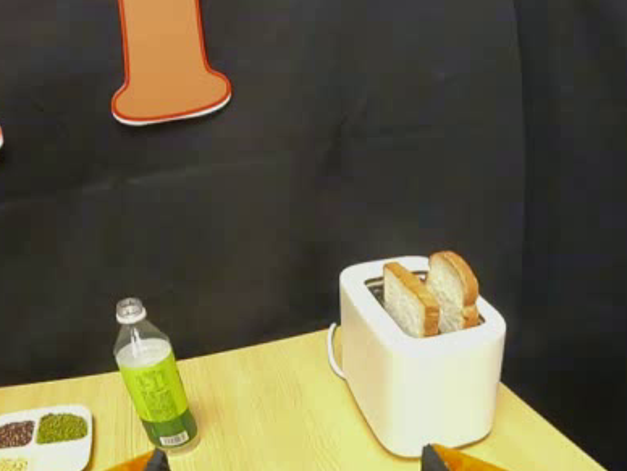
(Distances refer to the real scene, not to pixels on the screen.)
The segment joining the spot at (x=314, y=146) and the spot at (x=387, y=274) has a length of 34 centimeters.
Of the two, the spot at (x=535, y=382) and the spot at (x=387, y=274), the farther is the spot at (x=535, y=382).
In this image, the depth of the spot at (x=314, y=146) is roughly 79 centimeters.
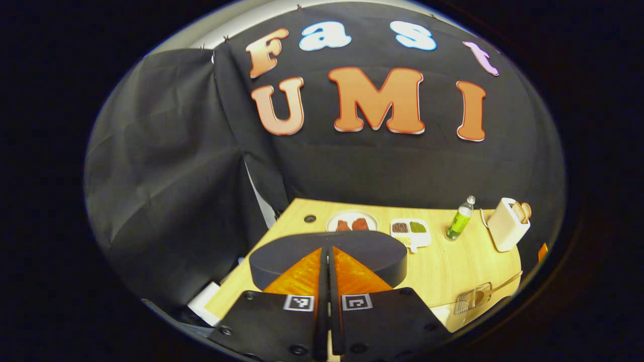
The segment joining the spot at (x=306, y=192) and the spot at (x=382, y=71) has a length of 78 centimeters.
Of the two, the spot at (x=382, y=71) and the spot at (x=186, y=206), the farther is the spot at (x=186, y=206).
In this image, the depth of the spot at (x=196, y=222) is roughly 64 centimeters.
